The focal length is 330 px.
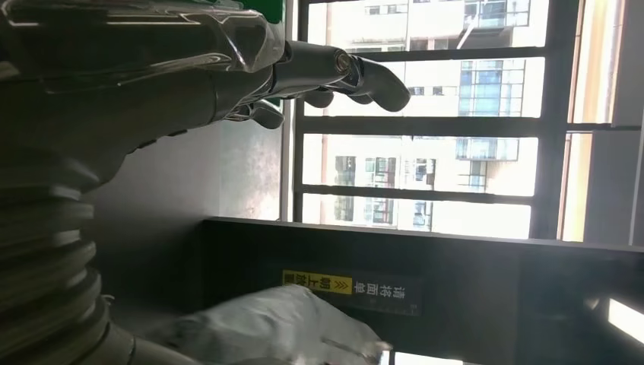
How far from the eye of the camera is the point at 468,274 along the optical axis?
0.375 m

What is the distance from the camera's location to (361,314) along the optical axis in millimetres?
396

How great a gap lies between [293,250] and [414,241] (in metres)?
0.147

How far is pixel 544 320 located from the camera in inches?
14.24

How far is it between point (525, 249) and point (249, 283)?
0.331 meters

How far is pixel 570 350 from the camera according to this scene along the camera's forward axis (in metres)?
0.357

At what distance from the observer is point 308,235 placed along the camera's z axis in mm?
408

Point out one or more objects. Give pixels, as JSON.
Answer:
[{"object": "package", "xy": [280, 327]}]

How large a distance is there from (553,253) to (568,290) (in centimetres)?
4.3

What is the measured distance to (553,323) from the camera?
1.181ft

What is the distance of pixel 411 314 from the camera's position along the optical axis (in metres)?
0.387

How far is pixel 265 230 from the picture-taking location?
420 mm

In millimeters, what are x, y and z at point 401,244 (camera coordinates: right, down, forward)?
(94, 73, 388)

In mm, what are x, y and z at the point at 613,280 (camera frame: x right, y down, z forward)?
(310, 105, 347)
